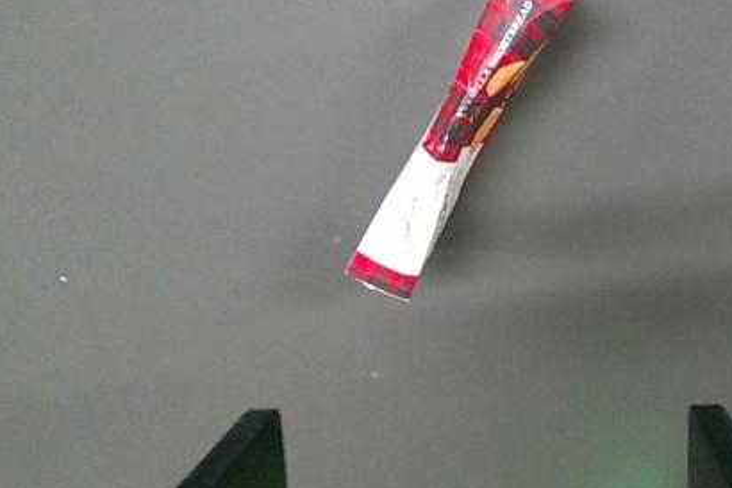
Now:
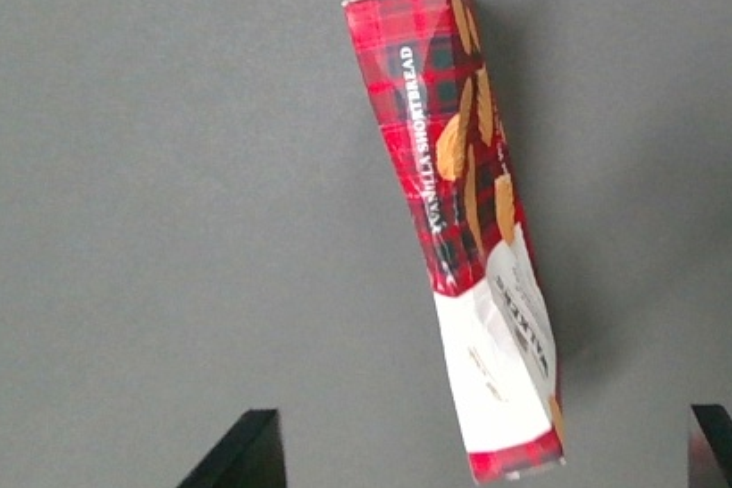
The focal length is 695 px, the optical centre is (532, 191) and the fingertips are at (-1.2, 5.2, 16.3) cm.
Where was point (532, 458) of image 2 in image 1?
[392, 285]
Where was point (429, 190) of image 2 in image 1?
[474, 90]
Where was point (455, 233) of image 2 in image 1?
[465, 125]
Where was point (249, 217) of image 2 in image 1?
out of view
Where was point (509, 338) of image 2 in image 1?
[439, 207]
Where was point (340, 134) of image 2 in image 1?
out of view
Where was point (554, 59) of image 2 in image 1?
[586, 66]
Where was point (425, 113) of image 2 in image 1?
[509, 47]
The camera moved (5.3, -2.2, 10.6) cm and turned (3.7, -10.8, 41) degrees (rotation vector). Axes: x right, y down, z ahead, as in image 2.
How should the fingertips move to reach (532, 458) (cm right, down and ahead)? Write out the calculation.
In image 1: (392, 285)
Lens distortion: small
With the camera's turn undone = (392, 285) rotated by (-3.7, 10.8, -41) degrees = (624, 351)
Parallax in y = 351 - 458 = -107 px
Pixels from centre = 351 - 191 = 160 px
Depth = (focal length × move down - pixels from centre × move ahead) / parallax = (695 × (-2.2) - 160 × 10.6) / (-107) = (-1529 - 1696) / (-107) = -3225 / (-107) = 30.1 cm
Right of the camera = (x - centre x) × depth / focal length = (532 - 532) × 30.1 / 695 = 0.0 cm
Down from the camera = (y - centre y) × depth / focal length = (458 - 191) × 30.1 / 695 = 11.6 cm
Offset = (right, down, depth) - fingertips = (0.0, 11.6, 30.1) - (-1.2, 5.2, 16.3) = (1.2, 6.4, 13.8) cm
Between the fingers? no
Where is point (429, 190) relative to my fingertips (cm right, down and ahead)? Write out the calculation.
In image 1: (474, 90)
Lens distortion: small
With the camera's turn undone = (474, 90) rotated by (-3.7, 10.8, -41) degrees = (558, 150)
Parallax in x = 558 - 429 = 129 px
Pixels from centre = 558 - 532 = 26 px
Depth = (focal length × move right - pixels from centre × move ahead) / parallax = (695 × 5.3 - 26 × 10.6) / 129 = (3683.5 - 275.6) / 129 = 3407.9 / 129 = 26.4 cm
Right of the camera = (x - centre x) × depth / focal length = (429 - 532) × 26.4 / 695 = -3.9 cm
Down from the camera = (y - centre y) × depth / focal length = (190 - 191) × 26.4 / 695 = 0.0 cm
Offset = (right, down, depth) - fingertips = (-3.9, 0.0, 26.4) - (-1.2, 5.2, 16.3) = (-2.7, -5.2, 10.1) cm
Between the fingers? no
